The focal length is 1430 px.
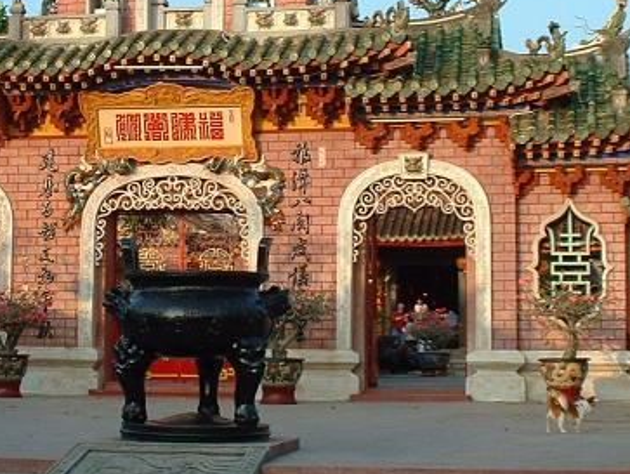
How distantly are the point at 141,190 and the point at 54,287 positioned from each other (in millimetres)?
1572

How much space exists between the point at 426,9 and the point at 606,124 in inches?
112

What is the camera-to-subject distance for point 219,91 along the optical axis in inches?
658

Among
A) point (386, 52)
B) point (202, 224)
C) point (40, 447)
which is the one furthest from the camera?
point (202, 224)

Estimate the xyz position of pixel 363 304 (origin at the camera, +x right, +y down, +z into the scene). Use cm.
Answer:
(57, 80, 1714)

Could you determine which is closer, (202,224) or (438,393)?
(438,393)

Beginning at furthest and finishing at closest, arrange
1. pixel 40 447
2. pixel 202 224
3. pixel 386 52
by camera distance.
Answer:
pixel 202 224, pixel 386 52, pixel 40 447

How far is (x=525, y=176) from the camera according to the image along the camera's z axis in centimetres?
1653

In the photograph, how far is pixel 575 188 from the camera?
1659 centimetres

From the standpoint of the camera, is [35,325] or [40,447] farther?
[35,325]

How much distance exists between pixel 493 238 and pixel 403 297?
484 inches

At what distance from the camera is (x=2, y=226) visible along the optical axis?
17264 millimetres

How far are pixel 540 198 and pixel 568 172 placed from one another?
455mm

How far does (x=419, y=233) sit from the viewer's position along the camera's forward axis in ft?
81.8

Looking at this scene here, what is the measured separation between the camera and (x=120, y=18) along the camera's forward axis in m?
17.4

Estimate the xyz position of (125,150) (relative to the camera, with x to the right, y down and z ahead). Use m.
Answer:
(-2.26, -1.04, 17.03)

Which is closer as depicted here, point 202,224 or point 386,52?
point 386,52

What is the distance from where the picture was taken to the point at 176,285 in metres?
9.92

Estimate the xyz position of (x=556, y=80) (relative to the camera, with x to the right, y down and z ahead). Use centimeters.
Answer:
(262, -171, 1589)

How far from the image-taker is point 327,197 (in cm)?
1675

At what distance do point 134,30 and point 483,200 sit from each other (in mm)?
4708

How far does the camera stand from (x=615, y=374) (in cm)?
1622

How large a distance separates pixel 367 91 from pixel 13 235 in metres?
4.67
